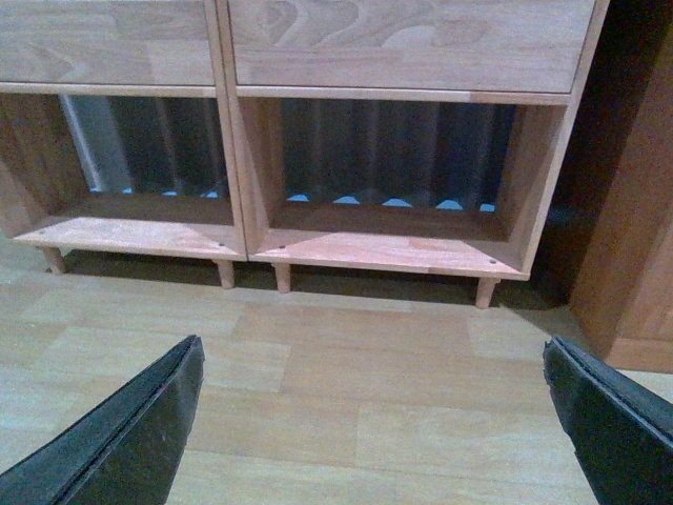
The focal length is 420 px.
- the surface at (465, 75) observed depth (centimetres): 67
- lens-to-darker cabinet located at (631, 210) distance (centimetres): 71
- d_depth(the surface at (398, 158), the surface at (398, 327)) (centimetres): 20
- direct distance the darker cabinet located at (631, 210)–the surface at (398, 327) (centimetres): 48
- the surface at (226, 62) z distance from camera (centimetres): 70
